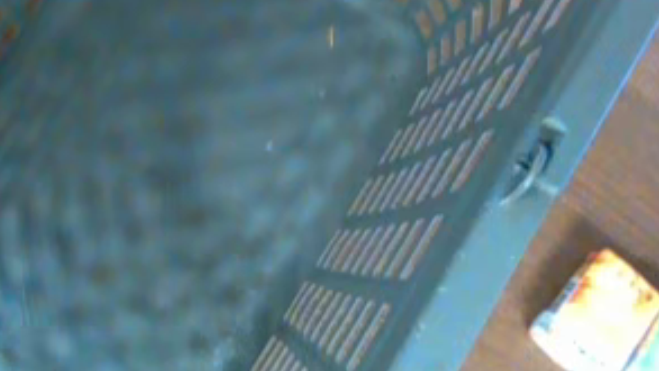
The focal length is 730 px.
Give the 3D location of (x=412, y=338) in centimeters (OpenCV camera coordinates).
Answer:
(2.4, 4.4, 21.2)

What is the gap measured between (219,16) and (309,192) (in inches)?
5.20

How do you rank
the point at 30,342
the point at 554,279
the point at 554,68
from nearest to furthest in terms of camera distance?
1. the point at 554,68
2. the point at 30,342
3. the point at 554,279

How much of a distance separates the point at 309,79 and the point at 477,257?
0.940ft

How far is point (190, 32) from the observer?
1.574ft

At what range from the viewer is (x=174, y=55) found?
47.7 cm

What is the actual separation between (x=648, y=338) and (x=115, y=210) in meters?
0.35

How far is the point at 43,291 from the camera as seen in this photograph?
0.45 meters

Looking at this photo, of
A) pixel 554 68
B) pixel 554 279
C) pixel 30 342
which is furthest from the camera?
pixel 554 279

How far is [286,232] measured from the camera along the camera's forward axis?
1.533ft

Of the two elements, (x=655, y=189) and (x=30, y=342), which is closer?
(x=30, y=342)

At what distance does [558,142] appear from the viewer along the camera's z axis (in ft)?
0.70

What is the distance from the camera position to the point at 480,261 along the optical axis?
8.51 inches

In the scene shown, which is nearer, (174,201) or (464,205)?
(464,205)

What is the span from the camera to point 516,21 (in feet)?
1.01

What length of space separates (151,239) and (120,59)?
0.393 feet

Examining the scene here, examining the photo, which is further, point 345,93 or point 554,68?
point 345,93

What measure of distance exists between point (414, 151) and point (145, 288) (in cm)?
20.0

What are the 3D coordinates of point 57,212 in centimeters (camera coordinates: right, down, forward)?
(-17.2, 1.7, 45.7)

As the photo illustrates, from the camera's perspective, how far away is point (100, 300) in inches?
17.84

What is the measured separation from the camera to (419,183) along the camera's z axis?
309mm

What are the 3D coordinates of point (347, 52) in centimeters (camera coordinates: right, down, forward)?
(1.2, -8.9, 48.7)

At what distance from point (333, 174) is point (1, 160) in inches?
8.35
